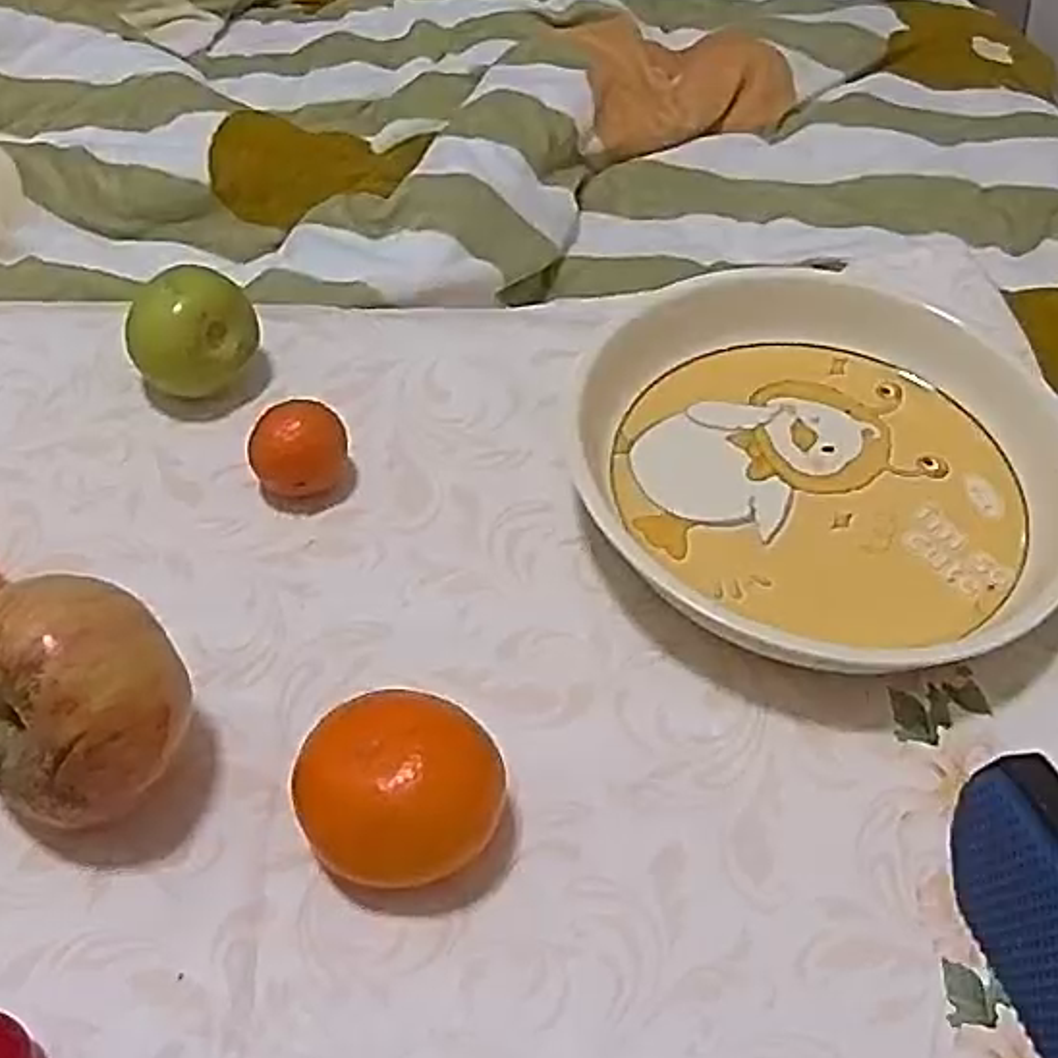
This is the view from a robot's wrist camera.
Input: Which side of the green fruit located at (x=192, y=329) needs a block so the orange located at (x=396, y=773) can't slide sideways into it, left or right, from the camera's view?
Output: right
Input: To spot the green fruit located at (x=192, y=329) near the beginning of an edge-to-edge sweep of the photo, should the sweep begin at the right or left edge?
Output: left
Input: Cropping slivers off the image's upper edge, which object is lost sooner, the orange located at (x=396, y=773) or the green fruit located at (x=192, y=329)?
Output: the green fruit
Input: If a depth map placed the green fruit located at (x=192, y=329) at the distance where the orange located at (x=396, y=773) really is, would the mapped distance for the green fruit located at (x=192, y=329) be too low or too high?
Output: too low
